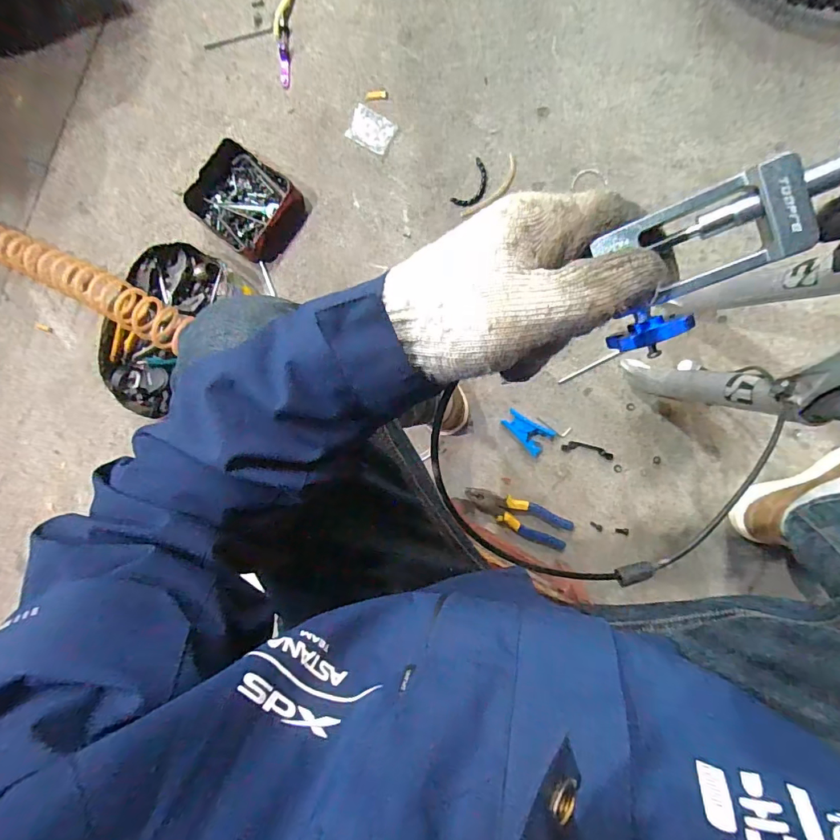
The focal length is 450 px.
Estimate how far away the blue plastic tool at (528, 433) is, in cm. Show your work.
Opposite edges: (503, 419), (540, 454)
Real size across the line of sight ≈ 9.0 cm
Size in pixels = sqrt((540 - 503)^2 + (454 - 419)^2) = 51 px
Depth = focal length * real size / size in pixels = 450 * 9.0 / 51 = 79.4 cm
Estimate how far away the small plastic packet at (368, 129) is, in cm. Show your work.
Opposite edges: (352, 115), (394, 138)
Real size across the line of sight ≈ 8.3 cm
Size in pixels = sqrt((394 - 352)^2 + (138 - 115)^2) = 48 px
Depth = focal length * real size / size in pixels = 450 * 8.3 / 48 = 77.8 cm
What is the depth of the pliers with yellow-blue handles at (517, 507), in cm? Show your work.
Opposite edges: (466, 489), (570, 532)
Real size across the line of sight ≈ 20.1 cm
Size in pixels = sqrt((570 - 466)^2 + (532 - 489)^2) = 113 px
Depth = focal length * real size / size in pixels = 450 * 20.1 / 113 = 80.0 cm
